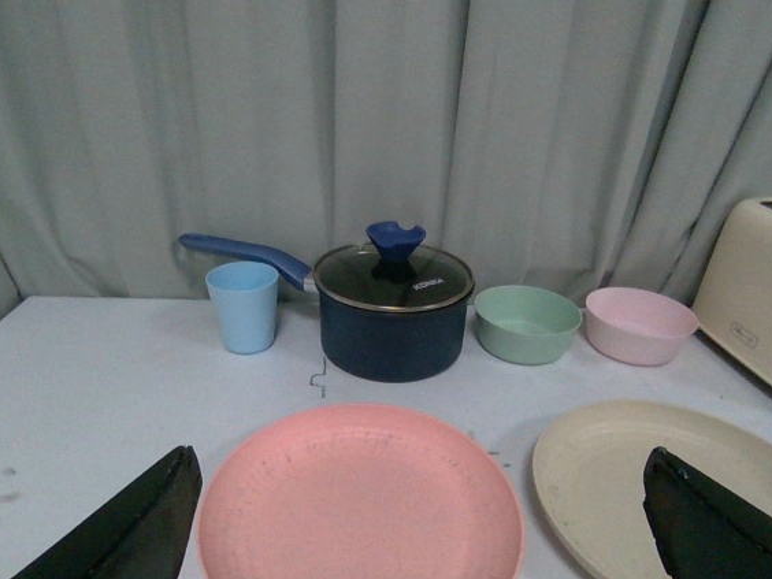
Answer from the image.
Estimate the distance from the fingertips to the pink plate at pixel 362,526.
33.2 cm
